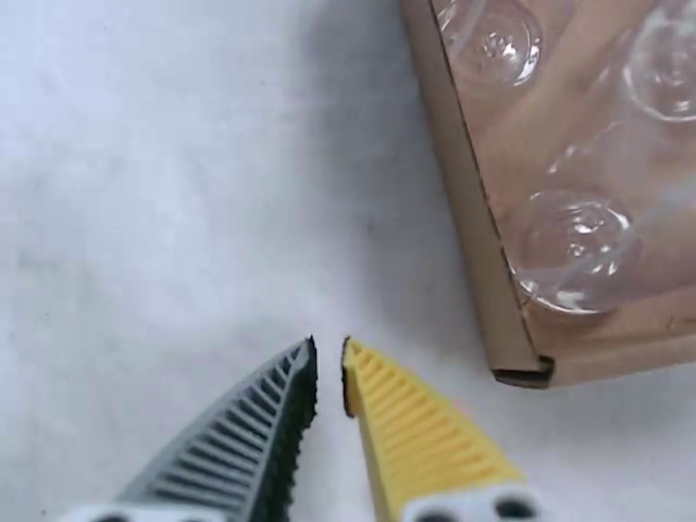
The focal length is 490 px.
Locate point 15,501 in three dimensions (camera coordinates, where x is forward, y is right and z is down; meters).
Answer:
(0.155, -0.106, 0.076)

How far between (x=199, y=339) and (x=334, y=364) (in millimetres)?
45

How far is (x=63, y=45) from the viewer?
0.189 m

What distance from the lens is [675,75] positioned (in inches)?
6.69

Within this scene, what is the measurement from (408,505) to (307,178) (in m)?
0.117

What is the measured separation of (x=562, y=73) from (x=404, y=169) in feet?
0.213

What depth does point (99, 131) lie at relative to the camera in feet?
0.589

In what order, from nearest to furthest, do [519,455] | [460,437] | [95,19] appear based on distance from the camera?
[460,437] < [519,455] < [95,19]

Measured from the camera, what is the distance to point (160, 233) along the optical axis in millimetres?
170

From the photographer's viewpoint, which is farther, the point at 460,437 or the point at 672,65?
the point at 672,65

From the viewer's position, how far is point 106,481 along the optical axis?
15.4 cm

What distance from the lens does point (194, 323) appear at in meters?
0.163

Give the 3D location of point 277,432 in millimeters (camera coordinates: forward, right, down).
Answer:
(102, -15, 35)

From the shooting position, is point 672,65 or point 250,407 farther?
point 672,65

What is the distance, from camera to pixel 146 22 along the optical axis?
18.9cm

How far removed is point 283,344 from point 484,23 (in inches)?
5.16

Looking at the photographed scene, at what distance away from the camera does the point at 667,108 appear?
168 millimetres

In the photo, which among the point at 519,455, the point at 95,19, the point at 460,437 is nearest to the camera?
the point at 460,437

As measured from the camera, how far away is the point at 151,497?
8.5 cm

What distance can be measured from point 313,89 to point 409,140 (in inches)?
1.58

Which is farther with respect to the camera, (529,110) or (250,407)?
(529,110)

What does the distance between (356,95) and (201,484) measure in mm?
138

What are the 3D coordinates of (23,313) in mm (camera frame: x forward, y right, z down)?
(166, -110, 17)
